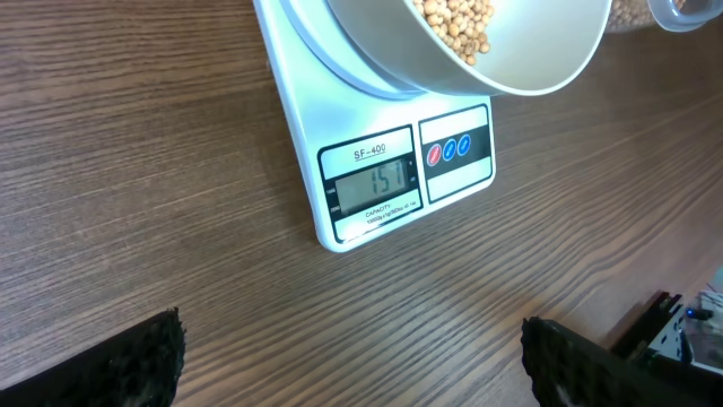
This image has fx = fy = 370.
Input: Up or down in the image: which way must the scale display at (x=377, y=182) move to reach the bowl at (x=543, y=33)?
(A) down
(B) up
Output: (B)
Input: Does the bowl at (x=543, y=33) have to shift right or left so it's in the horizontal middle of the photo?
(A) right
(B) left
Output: (B)
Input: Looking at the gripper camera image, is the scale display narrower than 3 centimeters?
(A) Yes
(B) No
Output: (A)
